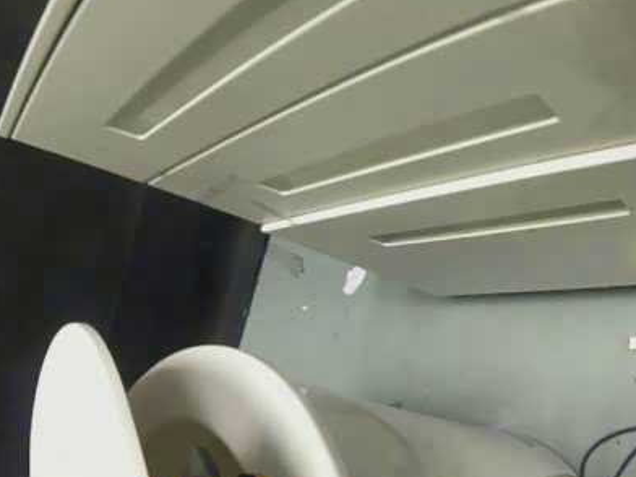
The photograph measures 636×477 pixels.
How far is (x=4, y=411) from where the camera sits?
92.0cm

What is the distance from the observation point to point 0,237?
2.875 ft

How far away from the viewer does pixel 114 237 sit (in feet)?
3.433

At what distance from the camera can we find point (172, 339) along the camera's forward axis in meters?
1.191

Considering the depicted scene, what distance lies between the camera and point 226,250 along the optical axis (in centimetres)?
124.6

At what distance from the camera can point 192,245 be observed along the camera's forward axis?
118.3 cm

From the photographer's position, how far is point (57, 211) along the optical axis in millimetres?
951

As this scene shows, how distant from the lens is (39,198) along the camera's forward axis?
0.921 m

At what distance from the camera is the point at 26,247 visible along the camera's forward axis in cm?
91.7
